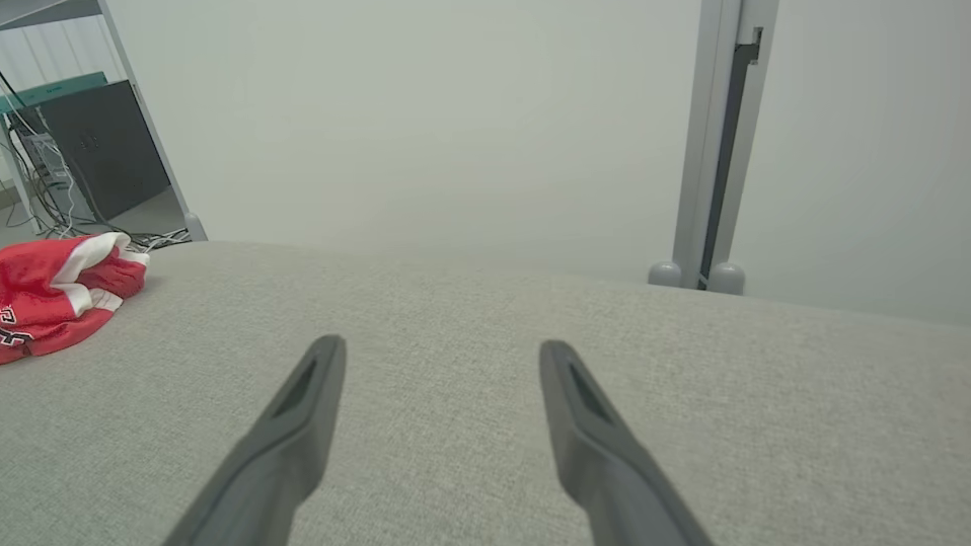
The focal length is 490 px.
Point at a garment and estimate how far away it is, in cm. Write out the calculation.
Location: (16, 301)
Opposite edges: (6, 246), (34, 355)
Span in pixels = sqrt((34 - 6)^2 + (355 - 246)^2) = 113 px
Real span: about 8.9 cm
Distance from the camera = focal length * real span / span in pixels = 490 * 8.9 / 113 = 38.6 cm
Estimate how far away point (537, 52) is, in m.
0.567
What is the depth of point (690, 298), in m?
0.347
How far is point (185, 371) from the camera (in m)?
0.332
